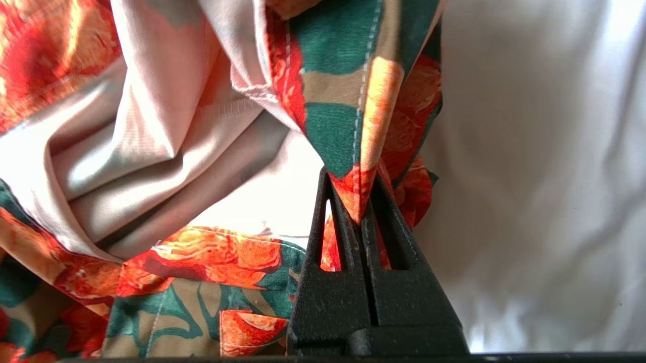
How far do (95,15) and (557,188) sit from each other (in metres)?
0.251

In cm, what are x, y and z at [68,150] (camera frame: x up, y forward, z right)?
(1.6, 15.8, -12.6)

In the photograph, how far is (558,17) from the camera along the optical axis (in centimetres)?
16.4

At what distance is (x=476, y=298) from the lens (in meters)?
0.190

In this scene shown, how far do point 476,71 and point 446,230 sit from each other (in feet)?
0.296

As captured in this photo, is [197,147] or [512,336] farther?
[512,336]

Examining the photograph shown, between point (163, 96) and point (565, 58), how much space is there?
0.652ft

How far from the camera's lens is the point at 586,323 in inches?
7.23

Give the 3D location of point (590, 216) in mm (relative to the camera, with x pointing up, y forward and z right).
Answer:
(-19, 178, 149)

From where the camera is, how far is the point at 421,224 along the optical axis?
189mm

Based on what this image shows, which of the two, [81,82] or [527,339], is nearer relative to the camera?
[81,82]

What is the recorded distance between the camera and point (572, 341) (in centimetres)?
18.6

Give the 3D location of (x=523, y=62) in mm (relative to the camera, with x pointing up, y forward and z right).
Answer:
(64, 170, 106)

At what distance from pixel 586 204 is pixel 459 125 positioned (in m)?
0.084

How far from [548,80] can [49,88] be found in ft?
0.826

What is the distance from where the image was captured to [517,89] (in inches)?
6.77

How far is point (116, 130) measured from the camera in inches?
5.80

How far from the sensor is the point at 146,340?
170mm

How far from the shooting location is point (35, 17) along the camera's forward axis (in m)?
0.145

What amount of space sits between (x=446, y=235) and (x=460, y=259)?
0.055ft
